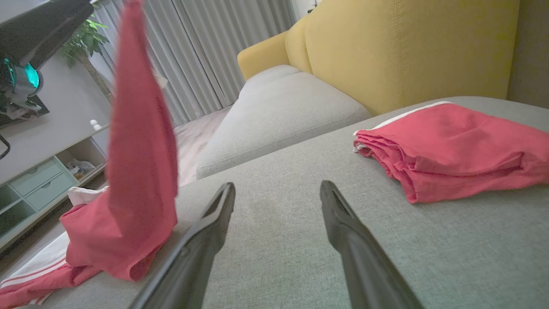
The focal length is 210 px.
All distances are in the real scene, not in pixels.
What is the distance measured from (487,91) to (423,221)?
22.07 inches

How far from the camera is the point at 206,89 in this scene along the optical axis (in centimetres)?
345.1

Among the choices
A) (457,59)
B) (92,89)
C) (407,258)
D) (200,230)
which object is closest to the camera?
(200,230)

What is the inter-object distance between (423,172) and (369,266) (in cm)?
16.3

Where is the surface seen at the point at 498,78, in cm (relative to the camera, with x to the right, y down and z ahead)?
(54.4, -22.7, 48.5)

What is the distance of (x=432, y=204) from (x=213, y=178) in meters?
0.353

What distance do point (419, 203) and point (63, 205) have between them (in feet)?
9.484

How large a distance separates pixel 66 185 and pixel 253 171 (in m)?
2.344

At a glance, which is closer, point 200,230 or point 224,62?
point 200,230

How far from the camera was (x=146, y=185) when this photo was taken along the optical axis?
0.219 m

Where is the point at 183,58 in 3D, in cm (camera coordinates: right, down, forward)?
(-141.5, -175.5, 322.1)

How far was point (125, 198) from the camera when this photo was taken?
0.215m

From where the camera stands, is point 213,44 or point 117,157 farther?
point 213,44

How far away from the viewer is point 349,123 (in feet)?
1.856

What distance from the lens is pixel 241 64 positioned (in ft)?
8.697

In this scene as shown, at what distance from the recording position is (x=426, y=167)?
182 millimetres

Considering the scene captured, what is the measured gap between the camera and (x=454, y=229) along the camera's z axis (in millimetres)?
167

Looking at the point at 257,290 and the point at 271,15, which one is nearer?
the point at 257,290

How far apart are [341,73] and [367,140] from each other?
69.7cm

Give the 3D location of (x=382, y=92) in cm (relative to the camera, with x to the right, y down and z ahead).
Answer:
(29.2, -21.5, 56.8)

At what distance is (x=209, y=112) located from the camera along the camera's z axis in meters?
3.619

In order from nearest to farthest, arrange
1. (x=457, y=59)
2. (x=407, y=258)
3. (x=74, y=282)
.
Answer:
(x=407, y=258)
(x=74, y=282)
(x=457, y=59)

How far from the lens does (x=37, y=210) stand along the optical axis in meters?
1.575
